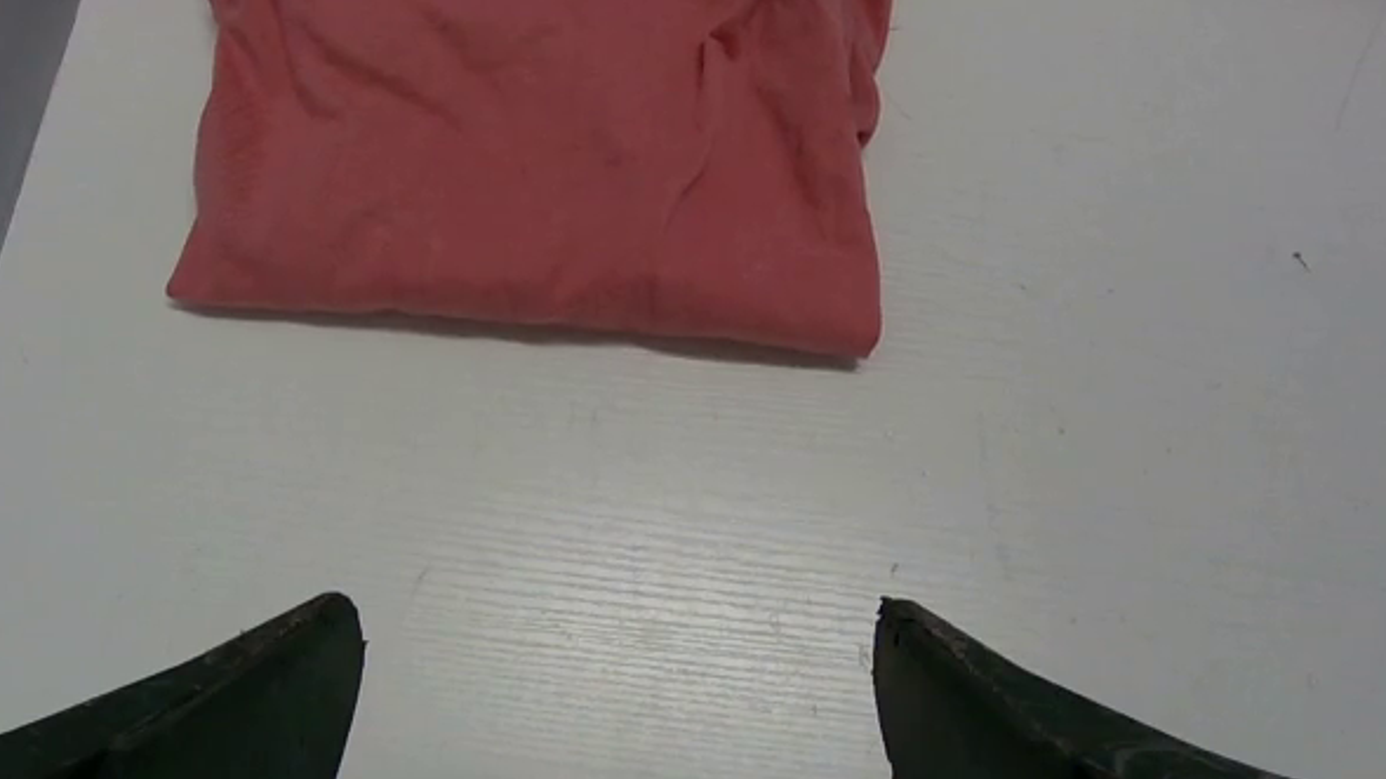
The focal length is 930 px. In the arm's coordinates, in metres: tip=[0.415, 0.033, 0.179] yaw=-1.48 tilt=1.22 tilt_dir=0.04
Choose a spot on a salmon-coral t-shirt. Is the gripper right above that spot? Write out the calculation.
Salmon-coral t-shirt: pixel (547, 142)
Where the gripper would land: (572, 727)
Offset right in the image ≈ -0.016 m
Offset up in the image ≈ 0.196 m
Image right, in the arm's axes = (cos(yaw), sin(yaw)) = (cos(-1.48), sin(-1.48)) = (0.091, -0.996)
Image up, in the arm's axes = (-sin(yaw), cos(yaw)) = (0.996, 0.091)
Move = offset right · image right + offset up · image up = -0.016 · (0.091, -0.996) + 0.196 · (0.996, 0.091) = (0.194, 0.034) m
Target = tip + move = (0.415, 0.033) + (0.194, 0.034) = (0.609, 0.067) m
Length of the move = √(0.194² + 0.034²) = 0.197 m
Lined up (within 0.02 m)? 0.197 ≥ 0.02, so no
